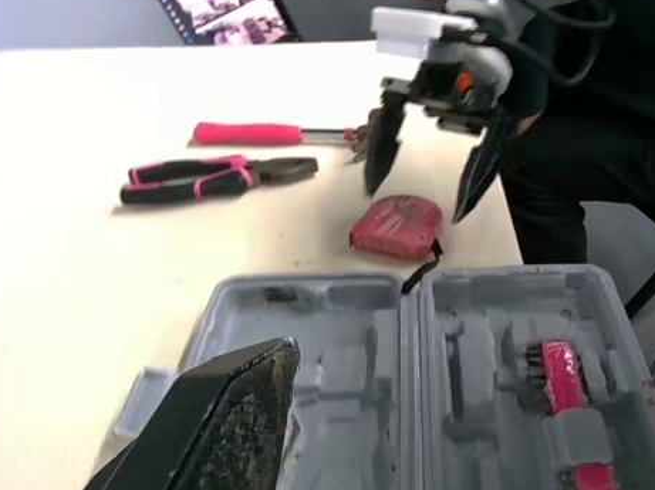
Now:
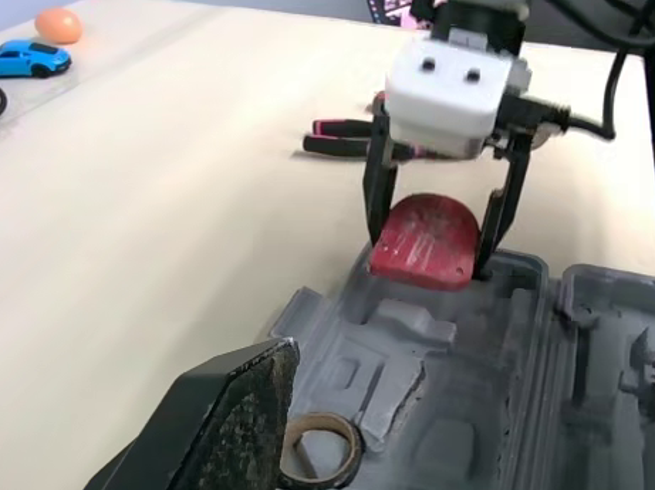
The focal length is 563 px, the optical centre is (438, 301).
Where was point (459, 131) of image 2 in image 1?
moved
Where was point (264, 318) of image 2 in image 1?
[110, 410]
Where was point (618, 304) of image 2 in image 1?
[480, 302]
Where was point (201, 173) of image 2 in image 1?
[4, 256]
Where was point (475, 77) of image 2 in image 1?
moved
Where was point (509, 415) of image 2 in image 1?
[392, 449]
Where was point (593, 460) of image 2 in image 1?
[484, 472]
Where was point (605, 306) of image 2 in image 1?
[468, 306]
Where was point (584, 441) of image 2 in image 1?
[472, 453]
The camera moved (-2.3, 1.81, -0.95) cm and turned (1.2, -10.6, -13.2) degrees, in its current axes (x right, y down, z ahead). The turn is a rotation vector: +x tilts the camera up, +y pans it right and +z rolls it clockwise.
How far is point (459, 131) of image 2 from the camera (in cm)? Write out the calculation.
Match in image 1: it moved, so can't triangulate
Depth by eye ≈ 21.6 cm
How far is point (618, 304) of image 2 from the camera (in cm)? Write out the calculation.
Match in image 1: (480, 302)
Lens distortion: small
With the camera's turn undone = (480, 302) rotated by (-1.2, 10.6, 13.2) degrees = (584, 336)
Disparity in x = 584 - 618 = -34 px
Pixels from centre = 584 - 438 = 146 px
Depth = (focal length * move right - pixels from centre * move ahead) / disparity = (563 * (-2.3) - 146 * (-0.95)) / (-34) = (-1294.9 - (-138.7)) / (-34) = -1156.2 / (-34) = 34.0 cm
